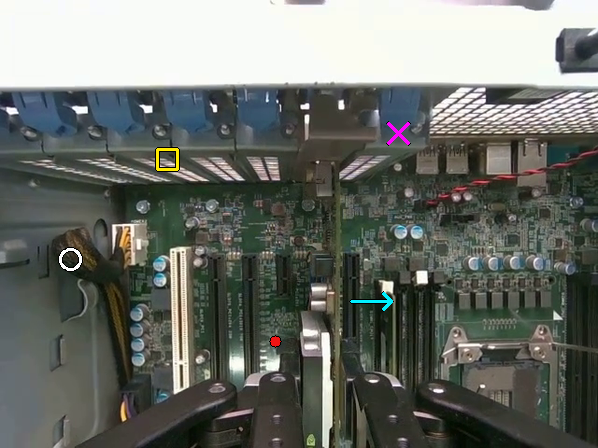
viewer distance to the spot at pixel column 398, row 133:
11.8 cm
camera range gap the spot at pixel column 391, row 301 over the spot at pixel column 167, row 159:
7.5 cm
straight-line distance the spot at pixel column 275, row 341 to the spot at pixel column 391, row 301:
7.6 cm
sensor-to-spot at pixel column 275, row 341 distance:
22.7 cm
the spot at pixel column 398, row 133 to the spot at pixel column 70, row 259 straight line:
14.1 cm
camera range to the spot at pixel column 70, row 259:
15.5 cm
